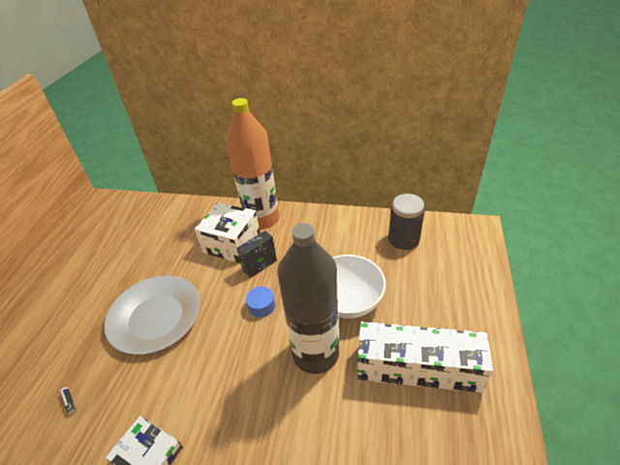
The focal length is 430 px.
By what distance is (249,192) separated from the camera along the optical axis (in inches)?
37.71

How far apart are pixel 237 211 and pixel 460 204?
0.780 metres

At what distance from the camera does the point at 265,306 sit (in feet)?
2.742

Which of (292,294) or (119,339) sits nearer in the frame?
(292,294)

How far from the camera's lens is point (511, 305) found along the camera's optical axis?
837 mm

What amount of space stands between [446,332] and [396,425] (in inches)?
6.69

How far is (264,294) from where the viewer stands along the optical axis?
0.858 m

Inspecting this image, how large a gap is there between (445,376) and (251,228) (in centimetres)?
50.9

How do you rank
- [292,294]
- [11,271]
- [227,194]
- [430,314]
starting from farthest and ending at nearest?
1. [227,194]
2. [11,271]
3. [430,314]
4. [292,294]

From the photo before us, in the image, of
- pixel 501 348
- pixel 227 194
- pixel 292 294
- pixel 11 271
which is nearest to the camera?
pixel 292 294

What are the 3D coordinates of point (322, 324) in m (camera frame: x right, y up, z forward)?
(0.019, -0.141, 0.658)

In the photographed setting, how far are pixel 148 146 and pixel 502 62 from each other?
1.109 metres

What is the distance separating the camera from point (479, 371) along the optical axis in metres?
0.670

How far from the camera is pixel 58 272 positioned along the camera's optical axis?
97.8cm

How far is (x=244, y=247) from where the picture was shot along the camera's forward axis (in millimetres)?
888

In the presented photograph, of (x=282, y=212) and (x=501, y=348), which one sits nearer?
(x=501, y=348)

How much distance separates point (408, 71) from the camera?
1.124 metres

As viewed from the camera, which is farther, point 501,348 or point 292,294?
point 501,348

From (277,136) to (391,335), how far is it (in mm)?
815

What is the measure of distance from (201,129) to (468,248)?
89.5 cm

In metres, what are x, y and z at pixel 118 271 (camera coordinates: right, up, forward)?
(-0.432, -0.089, 0.968)

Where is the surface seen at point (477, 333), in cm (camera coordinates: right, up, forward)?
(27.7, -16.8, 71.1)

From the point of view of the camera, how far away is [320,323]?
2.147 feet
